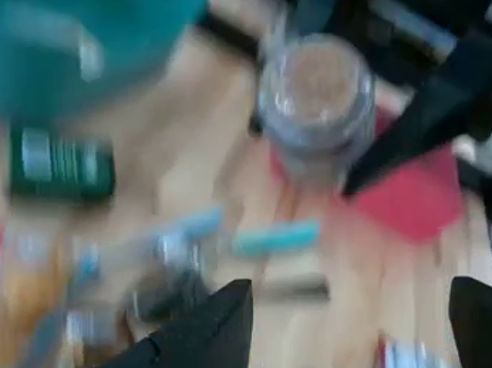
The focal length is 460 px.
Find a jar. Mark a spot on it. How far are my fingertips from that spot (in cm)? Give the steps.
Where the fingertips would meet: at (355, 296), depth ≈ 11.0 cm
Jar: at (316, 85), depth ≈ 14.4 cm
Forward = object depth - fingertip depth = 14.4 - 11.0 = 3.4 cm
Right of the fingertips ≈ -0.9 cm
Down from the fingertips ≈ -6.0 cm
Total distance = sqrt(forward^2 + right^2 + down^2) = sqrt(3.4^2 + (-0.9)^2 + (-6.0)^2) = 7.0 cm
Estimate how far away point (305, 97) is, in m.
0.144
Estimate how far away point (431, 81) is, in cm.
17.6
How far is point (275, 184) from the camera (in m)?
0.548
